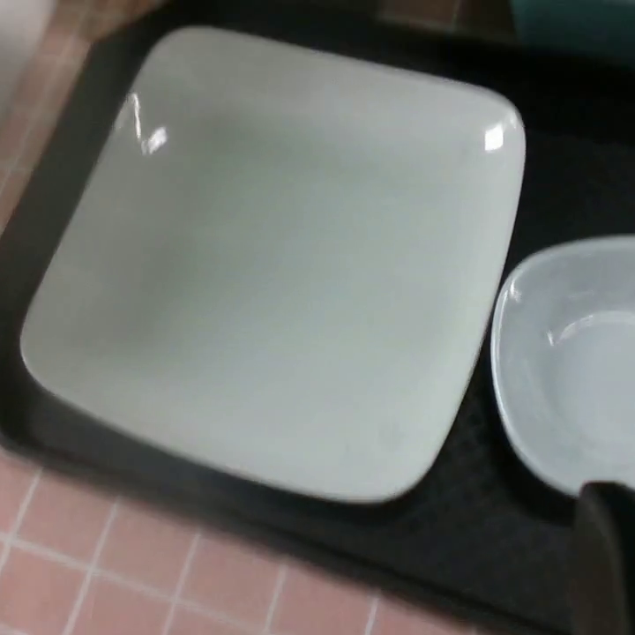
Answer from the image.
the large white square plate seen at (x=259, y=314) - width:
25 cm
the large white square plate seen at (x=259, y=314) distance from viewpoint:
45 cm
